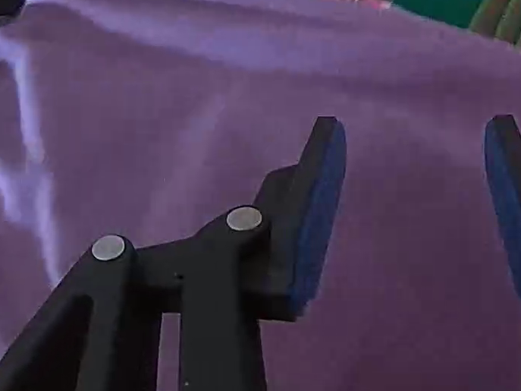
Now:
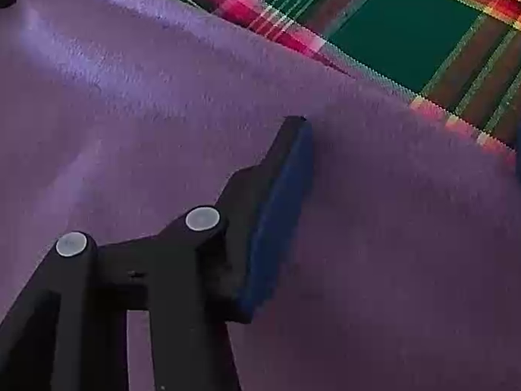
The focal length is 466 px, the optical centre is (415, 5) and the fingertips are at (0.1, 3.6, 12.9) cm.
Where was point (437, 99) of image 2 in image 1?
[480, 31]
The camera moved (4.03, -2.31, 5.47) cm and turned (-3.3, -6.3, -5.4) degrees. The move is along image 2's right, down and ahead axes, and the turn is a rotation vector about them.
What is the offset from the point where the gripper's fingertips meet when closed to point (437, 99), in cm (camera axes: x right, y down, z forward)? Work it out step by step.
In image 1: (480, 31)
Lens distortion: small
Corrected for the turn = (480, 31) rotated by (3.3, 6.3, 5.4) degrees = (531, 13)
Parallax in x = 531 − 437 = 94 px
Pixels from centre = 531 − 415 = 116 px
Depth = (focal length × move right − pixels from centre × move ahead) / parallax = (466 × 4.03 − 116 × 5.47) / 94 = (1877.98 − 634.52) / 94 = 1243.46 / 94 = 13.2 cm
Right of the camera = (x − centre x) × depth / focal length = (437 − 415) × 13.2 / 466 = 0.6 cm
Down from the camera = (y − centre y) × depth / focal length = (99 − 5) × 13.2 / 466 = 2.7 cm
Offset = (right, down, depth) − fingertips = (0.6, 2.7, 13.2) − (0.1, 3.6, 12.9) = (0.5, -0.9, 0.3) cm
Would closing now pinch that exact spot? maybe
